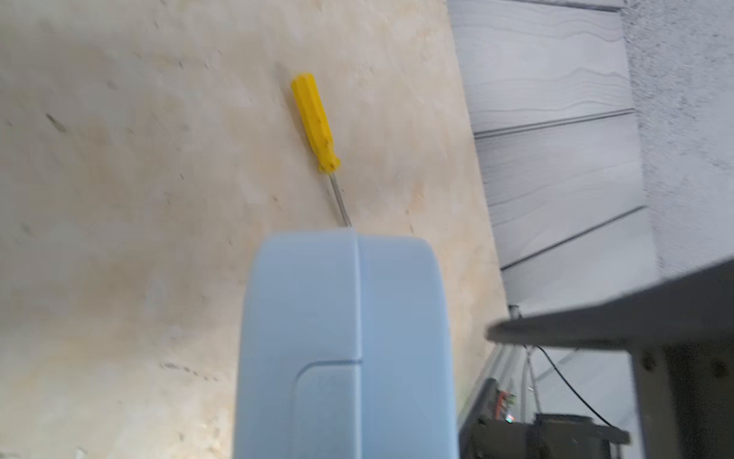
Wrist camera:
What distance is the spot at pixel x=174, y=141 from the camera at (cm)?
20.7 centimetres.
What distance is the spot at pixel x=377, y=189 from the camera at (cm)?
38.8 centimetres.
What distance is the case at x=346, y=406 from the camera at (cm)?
6.6 centimetres.
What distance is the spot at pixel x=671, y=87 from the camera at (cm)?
62.3 centimetres.
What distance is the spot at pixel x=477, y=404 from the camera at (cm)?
49.8 centimetres.
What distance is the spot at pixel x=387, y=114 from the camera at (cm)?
43.1 centimetres.
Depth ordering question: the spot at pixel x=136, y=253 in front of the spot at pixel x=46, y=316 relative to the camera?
No.
